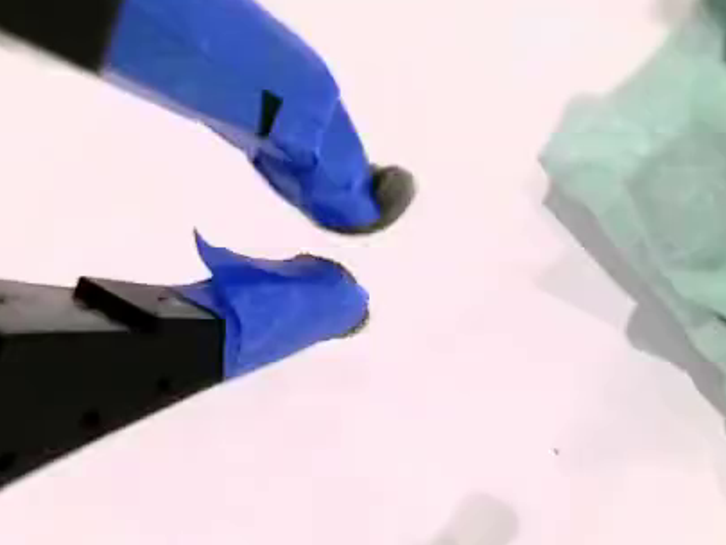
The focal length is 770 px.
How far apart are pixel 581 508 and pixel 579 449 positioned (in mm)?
16

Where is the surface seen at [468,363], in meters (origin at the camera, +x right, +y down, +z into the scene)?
(0.031, 0.029, 0.218)

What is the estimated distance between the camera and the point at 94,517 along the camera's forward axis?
11.42 inches

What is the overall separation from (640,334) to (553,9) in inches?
5.06

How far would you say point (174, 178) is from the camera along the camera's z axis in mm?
337

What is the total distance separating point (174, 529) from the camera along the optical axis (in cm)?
26.4

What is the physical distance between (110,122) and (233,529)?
0.743ft

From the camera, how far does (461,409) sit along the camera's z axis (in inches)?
8.42

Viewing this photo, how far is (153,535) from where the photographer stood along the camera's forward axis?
0.27m

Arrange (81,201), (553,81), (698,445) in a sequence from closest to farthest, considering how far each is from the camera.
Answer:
(698,445)
(553,81)
(81,201)

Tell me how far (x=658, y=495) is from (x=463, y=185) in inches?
4.67

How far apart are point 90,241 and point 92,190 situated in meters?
0.03

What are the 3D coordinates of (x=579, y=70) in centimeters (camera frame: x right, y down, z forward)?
(6.7, -6.9, 23.6)

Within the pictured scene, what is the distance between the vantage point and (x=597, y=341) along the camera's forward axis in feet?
0.65

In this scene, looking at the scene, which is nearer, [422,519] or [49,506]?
[422,519]

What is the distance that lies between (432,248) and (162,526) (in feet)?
0.45

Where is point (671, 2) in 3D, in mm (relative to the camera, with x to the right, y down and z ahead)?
(91, -88, 225)

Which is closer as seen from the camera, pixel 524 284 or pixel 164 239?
pixel 524 284

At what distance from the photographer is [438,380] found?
0.22 metres

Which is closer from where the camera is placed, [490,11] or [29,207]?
[490,11]

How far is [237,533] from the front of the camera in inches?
9.76

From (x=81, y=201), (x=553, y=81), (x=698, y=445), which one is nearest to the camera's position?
(x=698, y=445)

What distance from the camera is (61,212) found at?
37.5 centimetres
